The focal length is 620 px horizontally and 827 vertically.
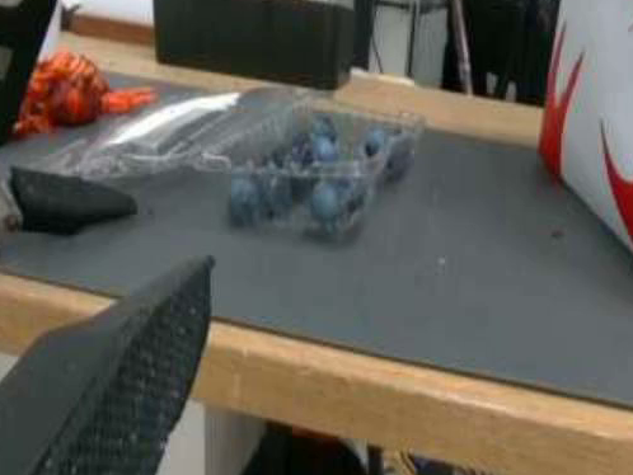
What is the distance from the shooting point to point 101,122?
1.676 feet

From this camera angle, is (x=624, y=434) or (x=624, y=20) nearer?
(x=624, y=434)

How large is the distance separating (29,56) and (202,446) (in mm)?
939

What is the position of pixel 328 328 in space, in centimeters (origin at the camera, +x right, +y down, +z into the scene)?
(0.6, 2.9, 26.0)

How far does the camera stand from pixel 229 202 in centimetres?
35.4

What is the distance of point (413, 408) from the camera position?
22.7 cm

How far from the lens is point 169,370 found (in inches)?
4.16

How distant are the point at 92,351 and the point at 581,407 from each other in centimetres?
18.5

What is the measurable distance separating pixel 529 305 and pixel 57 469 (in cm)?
25.1

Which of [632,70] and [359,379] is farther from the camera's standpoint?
[632,70]

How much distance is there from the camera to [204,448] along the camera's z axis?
3.785 ft

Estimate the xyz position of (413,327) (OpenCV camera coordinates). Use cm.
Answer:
(4.3, 3.0, 26.5)

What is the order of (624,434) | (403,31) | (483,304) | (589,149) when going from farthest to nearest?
(403,31), (589,149), (483,304), (624,434)

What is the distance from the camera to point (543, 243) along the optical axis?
0.362m

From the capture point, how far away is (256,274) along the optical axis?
11.76 inches

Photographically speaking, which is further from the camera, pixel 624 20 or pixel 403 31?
pixel 403 31

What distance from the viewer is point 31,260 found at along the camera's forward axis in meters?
0.295

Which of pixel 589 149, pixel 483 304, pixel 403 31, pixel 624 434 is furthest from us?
pixel 403 31

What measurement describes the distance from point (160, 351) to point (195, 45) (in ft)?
2.322

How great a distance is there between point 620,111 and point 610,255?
6.6cm

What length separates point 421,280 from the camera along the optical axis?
0.305m

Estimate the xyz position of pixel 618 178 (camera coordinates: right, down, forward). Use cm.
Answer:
(18.2, -2.7, 35.1)

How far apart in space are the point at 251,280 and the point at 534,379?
0.132 m
